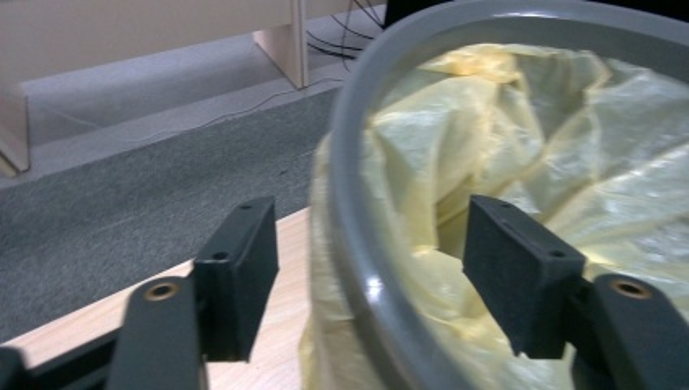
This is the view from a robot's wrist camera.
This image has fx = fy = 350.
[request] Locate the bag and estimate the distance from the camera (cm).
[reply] (519, 129), 21.2 cm
